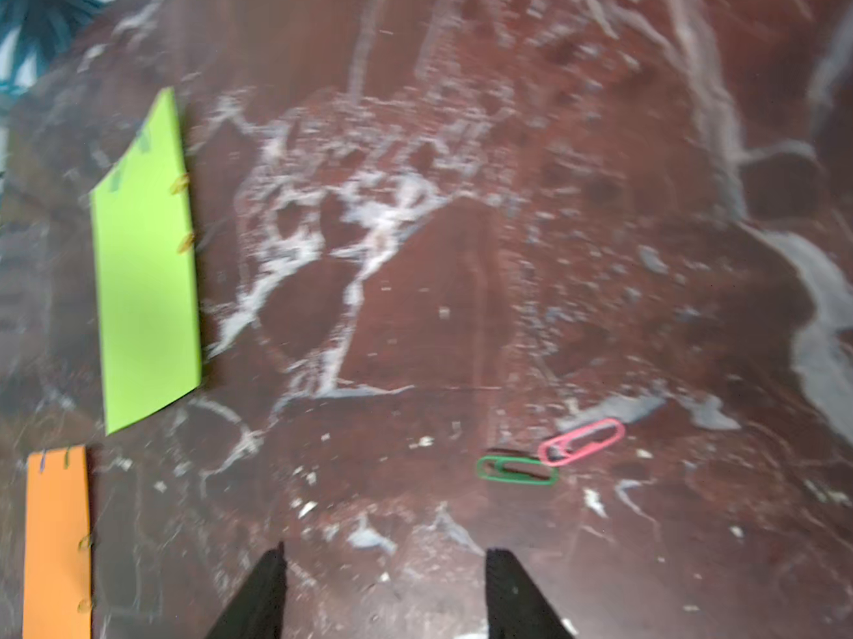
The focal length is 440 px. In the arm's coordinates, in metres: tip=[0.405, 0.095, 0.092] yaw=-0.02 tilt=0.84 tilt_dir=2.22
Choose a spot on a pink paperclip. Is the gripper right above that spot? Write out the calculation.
Pink paperclip: at (583, 441)
Going straight down, the gripper lands at: (511, 502)
Offset right in the picture: about 0.027 m
Offset up in the picture: about 0.022 m
Picture right, in the arm's axes = (cos(yaw), sin(yaw)) = (cos(-0.02), sin(-0.02)) = (1.000, -0.020)
Picture up, in the arm's axes = (-sin(yaw), cos(yaw)) = (0.020, 1.000)
Move = offset right * picture right + offset up * picture up = 0.027 * (1.000, -0.020) + 0.022 * (0.020, 1.000) = (0.027, 0.021) m
Goal = tip + move = (0.405, 0.095) + (0.027, 0.021) = (0.432, 0.116) m
Length of the move = sqrt(0.027^2 + 0.021^2) = 0.034 m
Lined up (within 0.02 m)? 0.034 >= 0.02, so no
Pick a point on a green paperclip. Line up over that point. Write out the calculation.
Green paperclip: at (516, 470)
Going straight down, the gripper lands at: (511, 502)
Offset right in the picture: about 0.003 m
Offset up in the picture: about 0.010 m
Picture right, in the arm's axes = (cos(yaw), sin(yaw)) = (cos(-0.02), sin(-0.02)) = (1.000, -0.020)
Picture up, in the arm's axes = (-sin(yaw), cos(yaw)) = (0.020, 1.000)
Move = offset right * picture right + offset up * picture up = 0.003 * (1.000, -0.020) + 0.010 * (0.020, 1.000) = (0.003, 0.010) m
Goal = tip + move = (0.405, 0.095) + (0.003, 0.010) = (0.408, 0.105) m
Length of the move = sqrt(0.003^2 + 0.010^2) = 0.010 m
Already lined up (within 0.02 m)? 0.010 < 0.02, so yes
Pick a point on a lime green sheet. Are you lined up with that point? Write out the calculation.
Lime green sheet: at (147, 290)
Going straight down, the gripper lands at: (511, 502)
Offset right in the picture: about -0.273 m
Offset up in the picture: about 0.109 m
Picture right, in the arm's axes = (cos(yaw), sin(yaw)) = (cos(-0.02), sin(-0.02)) = (1.000, -0.020)
Picture up, in the arm's axes = (-sin(yaw), cos(yaw)) = (0.020, 1.000)
Move = offset right * picture right + offset up * picture up = -0.273 * (1.000, -0.020) + 0.109 * (0.020, 1.000) = (-0.271, 0.114) m
Goal = tip + move = (0.405, 0.095) + (-0.271, 0.114) = (0.134, 0.209) m
Length of the move = sqrt((-0.271)^2 + 0.114^2) = 0.294 m
Lined up (within 0.02 m)? 0.294 >= 0.02, so no
